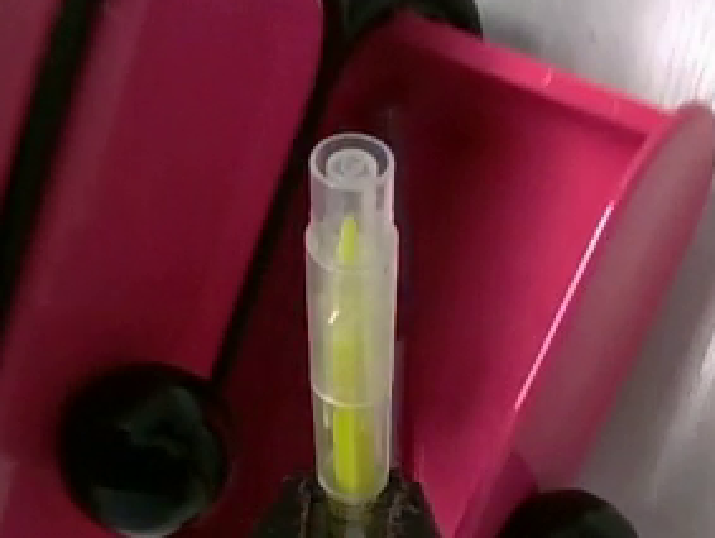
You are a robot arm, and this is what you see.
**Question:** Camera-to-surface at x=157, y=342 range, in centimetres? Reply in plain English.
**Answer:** It's about 17.5 centimeters away.

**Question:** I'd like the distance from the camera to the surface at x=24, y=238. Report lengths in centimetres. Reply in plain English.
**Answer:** Roughly 14.7 centimeters.

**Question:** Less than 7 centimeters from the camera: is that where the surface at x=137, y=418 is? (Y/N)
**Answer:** N.

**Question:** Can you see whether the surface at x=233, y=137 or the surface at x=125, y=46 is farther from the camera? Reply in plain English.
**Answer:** The surface at x=233, y=137 is further.

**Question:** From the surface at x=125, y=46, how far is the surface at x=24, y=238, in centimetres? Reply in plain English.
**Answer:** 3.1 centimeters

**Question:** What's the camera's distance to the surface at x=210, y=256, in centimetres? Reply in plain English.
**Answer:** 17.9 centimeters, roughly.

